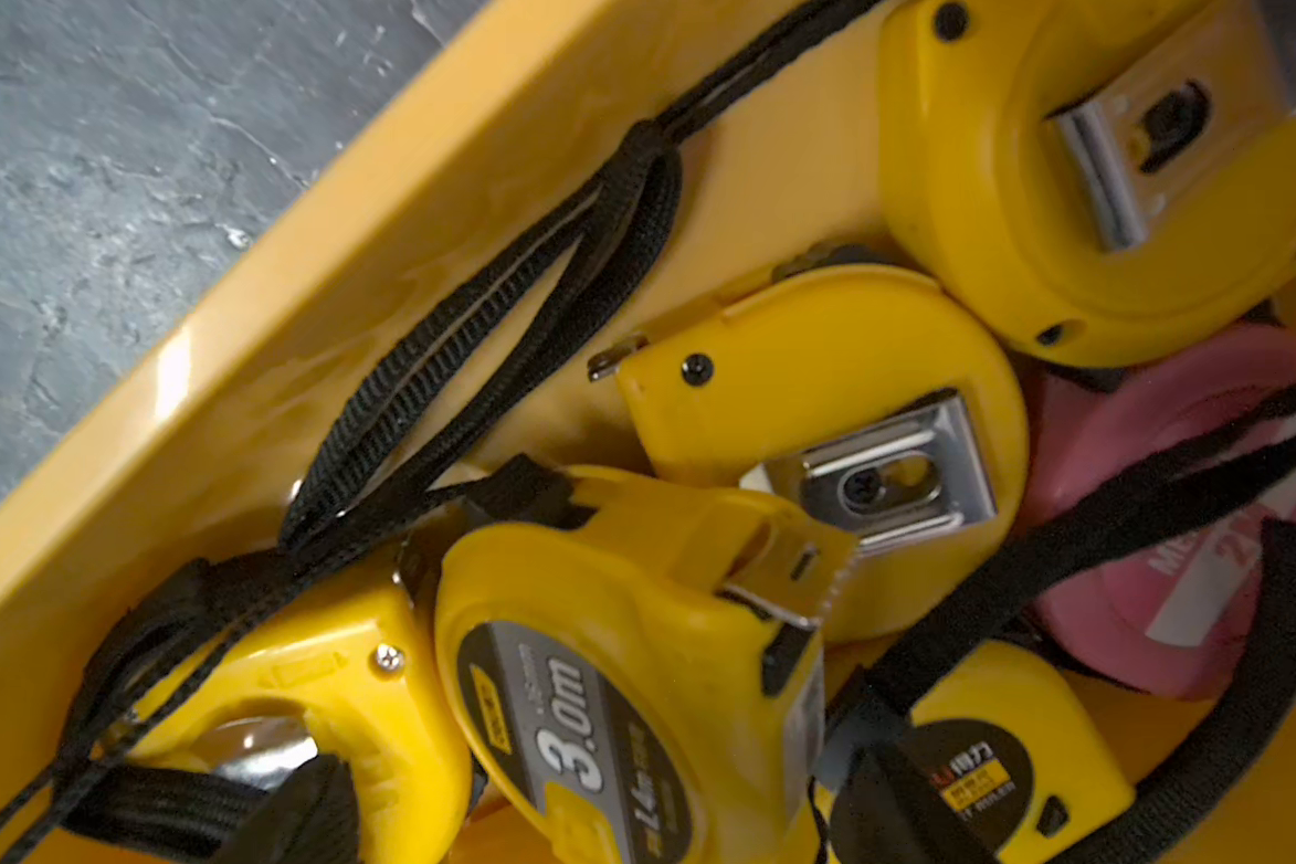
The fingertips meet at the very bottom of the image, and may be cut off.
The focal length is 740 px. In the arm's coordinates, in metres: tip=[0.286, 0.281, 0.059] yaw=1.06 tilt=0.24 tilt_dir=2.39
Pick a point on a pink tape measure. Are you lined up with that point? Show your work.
Pink tape measure: pixel (1152, 620)
Going straight down, the gripper lands at: (598, 793)
Gap right in the image ≈ 0.090 m
Gap up in the image ≈ 0.010 m
Image right, in the arm's axes = (cos(yaw), sin(yaw)) = (cos(1.06), sin(1.06)) = (0.489, 0.872)
Image up, in the arm's axes = (-sin(yaw), cos(yaw)) = (-0.872, 0.489)
Move = gap right * image right + gap up * image up = 0.090 * (0.489, 0.872) + 0.010 * (-0.872, 0.489) = (0.035, 0.083) m
Goal = tip + move = (0.286, 0.281) + (0.035, 0.083) = (0.321, 0.364) m
Length of the move = sqrt(0.035^2 + 0.083^2) = 0.090 m
Lined up (within 0.02 m)? 0.090 >= 0.02, so no
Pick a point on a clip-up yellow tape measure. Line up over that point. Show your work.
Clip-up yellow tape measure: pixel (629, 620)
Going straight down, the gripper lands at: (598, 793)
Gap right in the image ≈ 0.003 m
Gap up in the image ≈ 0.026 m
Image right, in the arm's axes = (cos(yaw), sin(yaw)) = (cos(1.06), sin(1.06)) = (0.489, 0.872)
Image up, in the arm's axes = (-sin(yaw), cos(yaw)) = (-0.872, 0.489)
Move = gap right * image right + gap up * image up = 0.003 * (0.489, 0.872) + 0.026 * (-0.872, 0.489) = (-0.021, 0.015) m
Goal = tip + move = (0.286, 0.281) + (-0.021, 0.015) = (0.265, 0.296) m
Length of the move = sqrt((-0.021)^2 + 0.015^2) = 0.026 m
Lined up before the move (within 0.02 m)? 0.026 >= 0.02, so no
